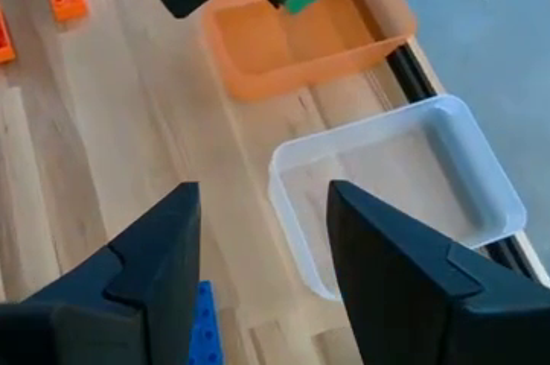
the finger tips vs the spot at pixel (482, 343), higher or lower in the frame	Higher.
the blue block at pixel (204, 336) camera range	37 cm.
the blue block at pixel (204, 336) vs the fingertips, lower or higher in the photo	Lower.
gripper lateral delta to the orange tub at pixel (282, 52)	5 cm right.
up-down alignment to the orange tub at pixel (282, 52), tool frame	6 cm down.
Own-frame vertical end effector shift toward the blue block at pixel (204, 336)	Down.
